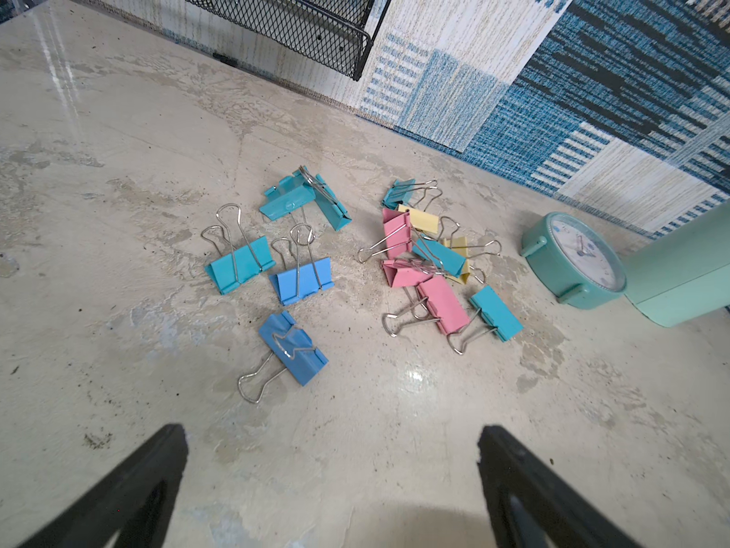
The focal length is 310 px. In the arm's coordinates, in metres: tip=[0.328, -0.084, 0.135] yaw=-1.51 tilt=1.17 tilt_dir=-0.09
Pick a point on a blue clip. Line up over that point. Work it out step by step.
Blue clip: at (430, 250)
Spot straight below the gripper: (267, 481)
Offset right in the image ≈ 0.128 m
Offset up in the image ≈ 0.180 m
Image right, in the arm's axes = (cos(yaw), sin(yaw)) = (cos(-1.51), sin(-1.51)) = (0.061, -0.998)
Image up, in the arm's axes = (-sin(yaw), cos(yaw)) = (0.998, 0.061)
Move = offset right × image right + offset up × image up = 0.128 × (0.061, -0.998) + 0.180 × (0.998, 0.061) = (0.187, -0.117) m
Target = tip + move = (0.328, -0.084) + (0.187, -0.117) = (0.515, -0.201) m
Distance to move = √(0.187² + (-0.117)²) = 0.221 m
Lined up before moving (within 0.02 m)? 0.221 ≥ 0.02, so no
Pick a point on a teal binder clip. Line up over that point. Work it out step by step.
Teal binder clip: at (238, 267)
Spot straight below the gripper: (267, 481)
Offset right in the image ≈ -0.043 m
Offset up in the image ≈ 0.127 m
Image right, in the arm's axes = (cos(yaw), sin(yaw)) = (cos(-1.51), sin(-1.51)) = (0.061, -0.998)
Image up, in the arm's axes = (-sin(yaw), cos(yaw)) = (0.998, 0.061)
Move = offset right × image right + offset up × image up = -0.043 × (0.061, -0.998) + 0.127 × (0.998, 0.061) = (0.124, 0.051) m
Target = tip + move = (0.328, -0.084) + (0.124, 0.051) = (0.452, -0.033) m
Distance to move = √(0.124² + 0.051²) = 0.134 m
Lined up before moving (within 0.02 m)? 0.134 ≥ 0.02, so no
